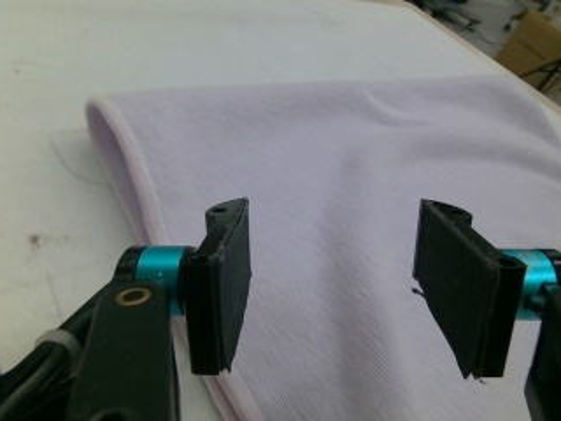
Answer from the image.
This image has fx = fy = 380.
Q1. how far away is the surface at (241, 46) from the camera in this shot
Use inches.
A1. 11.5 in.

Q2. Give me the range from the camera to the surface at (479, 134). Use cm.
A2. 30.7 cm.

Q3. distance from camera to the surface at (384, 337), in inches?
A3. 6.1 in.

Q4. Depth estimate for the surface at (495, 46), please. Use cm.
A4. 273.8 cm.

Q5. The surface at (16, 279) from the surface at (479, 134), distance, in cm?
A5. 32.1 cm.

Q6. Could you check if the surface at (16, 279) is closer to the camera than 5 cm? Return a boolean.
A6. False

